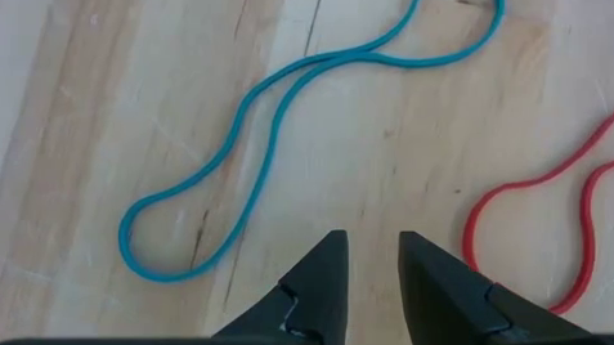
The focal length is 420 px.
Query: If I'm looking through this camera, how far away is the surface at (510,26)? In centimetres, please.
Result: ~13.5 centimetres
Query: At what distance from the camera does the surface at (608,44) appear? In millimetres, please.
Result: ~133 millimetres
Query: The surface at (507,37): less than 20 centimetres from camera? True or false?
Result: true
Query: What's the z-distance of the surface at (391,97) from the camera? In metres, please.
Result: ~0.133 metres
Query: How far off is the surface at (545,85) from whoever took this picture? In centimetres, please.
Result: ~13.1 centimetres
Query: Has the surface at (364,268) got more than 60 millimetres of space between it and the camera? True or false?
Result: true
